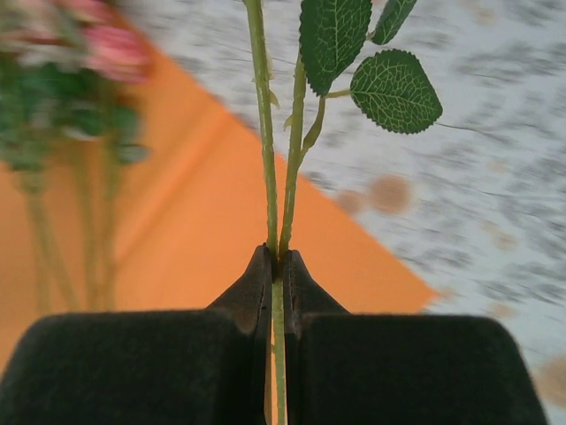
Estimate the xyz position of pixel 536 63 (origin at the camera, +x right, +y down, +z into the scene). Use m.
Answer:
(0.217, -0.127, 0.297)

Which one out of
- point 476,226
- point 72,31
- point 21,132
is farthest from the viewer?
point 21,132

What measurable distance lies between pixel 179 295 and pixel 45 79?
276mm

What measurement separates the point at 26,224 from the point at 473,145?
0.535m

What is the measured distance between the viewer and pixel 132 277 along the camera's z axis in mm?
412

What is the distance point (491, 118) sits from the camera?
30.7 centimetres

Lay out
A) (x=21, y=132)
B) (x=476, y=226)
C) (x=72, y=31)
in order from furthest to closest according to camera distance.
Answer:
(x=21, y=132) → (x=72, y=31) → (x=476, y=226)

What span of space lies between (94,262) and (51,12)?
275 mm

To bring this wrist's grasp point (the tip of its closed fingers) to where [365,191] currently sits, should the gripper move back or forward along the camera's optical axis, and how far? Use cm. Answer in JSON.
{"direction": "forward", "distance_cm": 18.9}

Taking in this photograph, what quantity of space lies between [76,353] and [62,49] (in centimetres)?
43.0

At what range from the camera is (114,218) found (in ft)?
1.364

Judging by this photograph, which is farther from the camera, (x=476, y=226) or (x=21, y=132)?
(x=21, y=132)

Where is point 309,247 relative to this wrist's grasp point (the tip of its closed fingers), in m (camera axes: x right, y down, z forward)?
(0.027, 0.018, 0.205)

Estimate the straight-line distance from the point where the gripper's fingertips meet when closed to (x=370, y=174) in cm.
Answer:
21.2

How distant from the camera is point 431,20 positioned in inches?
12.54

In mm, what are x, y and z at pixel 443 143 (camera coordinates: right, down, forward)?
(146, -62, 318)

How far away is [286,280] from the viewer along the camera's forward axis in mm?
106

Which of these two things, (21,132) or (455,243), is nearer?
(455,243)

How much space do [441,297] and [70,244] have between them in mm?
434

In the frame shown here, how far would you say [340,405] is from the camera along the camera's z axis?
2.9cm

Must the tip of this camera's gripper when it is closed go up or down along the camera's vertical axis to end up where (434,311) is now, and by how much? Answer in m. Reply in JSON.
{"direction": "down", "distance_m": 0.075}

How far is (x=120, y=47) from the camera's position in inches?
13.84

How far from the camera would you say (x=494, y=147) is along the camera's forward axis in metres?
0.307

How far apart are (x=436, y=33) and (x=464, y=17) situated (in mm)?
26

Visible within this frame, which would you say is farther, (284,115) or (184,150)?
(184,150)

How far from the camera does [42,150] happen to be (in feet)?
1.283

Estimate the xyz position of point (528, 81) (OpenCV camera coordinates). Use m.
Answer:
(0.212, -0.112, 0.299)
